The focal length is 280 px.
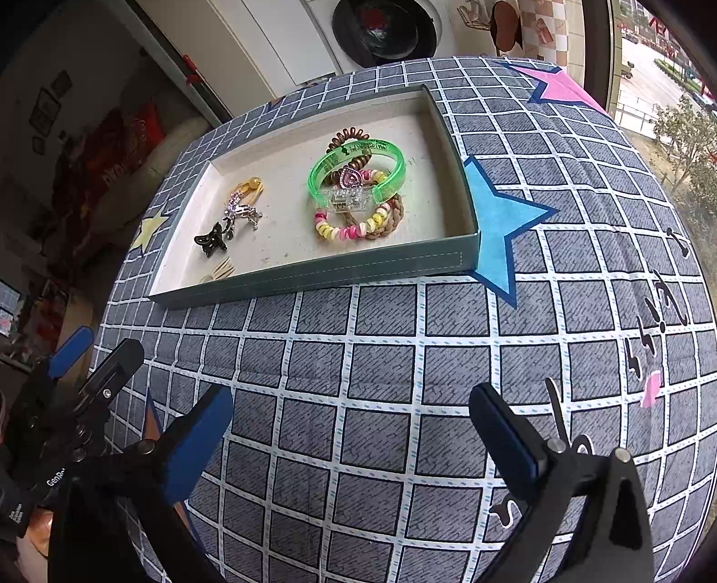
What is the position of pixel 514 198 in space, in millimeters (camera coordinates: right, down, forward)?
(115, -70, 176)

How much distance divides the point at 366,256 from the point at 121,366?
15.4 centimetres

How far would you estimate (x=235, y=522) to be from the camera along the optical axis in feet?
0.44

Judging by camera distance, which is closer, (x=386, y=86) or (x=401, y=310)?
(x=401, y=310)

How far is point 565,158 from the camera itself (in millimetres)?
173

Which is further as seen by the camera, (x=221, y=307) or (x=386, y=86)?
(x=386, y=86)

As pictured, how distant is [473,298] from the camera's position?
155 mm

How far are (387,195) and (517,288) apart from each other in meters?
0.10

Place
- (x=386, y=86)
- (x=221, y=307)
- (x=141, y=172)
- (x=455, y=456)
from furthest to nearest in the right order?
1. (x=141, y=172)
2. (x=386, y=86)
3. (x=221, y=307)
4. (x=455, y=456)

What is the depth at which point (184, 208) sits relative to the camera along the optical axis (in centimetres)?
27.5

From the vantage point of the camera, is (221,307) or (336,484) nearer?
(336,484)

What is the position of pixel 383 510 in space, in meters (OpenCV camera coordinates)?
(0.014, 0.117, 0.117)

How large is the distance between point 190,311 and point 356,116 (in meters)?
0.27

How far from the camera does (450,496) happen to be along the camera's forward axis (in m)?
0.11

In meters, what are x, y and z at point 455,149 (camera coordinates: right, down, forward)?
(0.067, -0.099, 0.169)

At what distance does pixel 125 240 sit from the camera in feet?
4.06

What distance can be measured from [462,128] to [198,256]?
30.0cm

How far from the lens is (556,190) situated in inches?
6.58

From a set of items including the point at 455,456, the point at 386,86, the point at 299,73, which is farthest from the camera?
the point at 299,73

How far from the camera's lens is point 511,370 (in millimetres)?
131

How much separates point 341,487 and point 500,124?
1.067ft

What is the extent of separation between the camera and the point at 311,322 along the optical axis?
0.18 metres

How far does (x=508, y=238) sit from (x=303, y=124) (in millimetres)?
248
